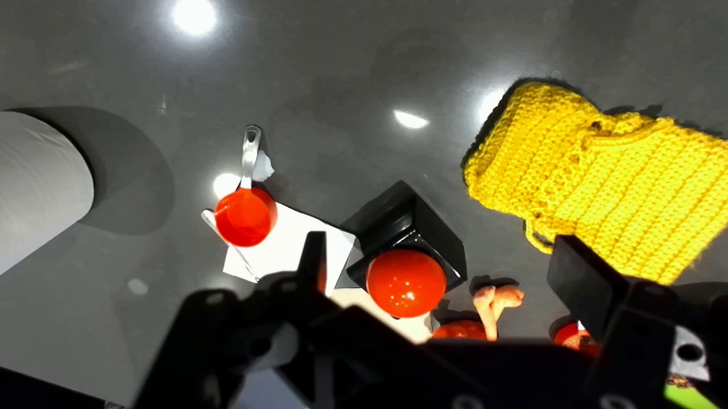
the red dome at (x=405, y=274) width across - 9 cm
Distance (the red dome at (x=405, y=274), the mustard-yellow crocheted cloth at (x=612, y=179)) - 23 cm
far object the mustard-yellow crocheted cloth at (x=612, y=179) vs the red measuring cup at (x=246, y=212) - the red measuring cup
